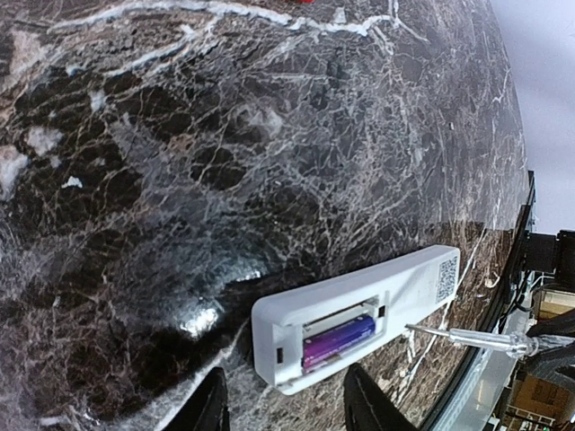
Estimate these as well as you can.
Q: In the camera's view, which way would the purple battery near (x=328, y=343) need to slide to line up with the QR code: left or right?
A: right
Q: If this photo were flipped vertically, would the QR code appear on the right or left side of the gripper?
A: right
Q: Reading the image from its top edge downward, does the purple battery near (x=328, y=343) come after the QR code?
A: yes
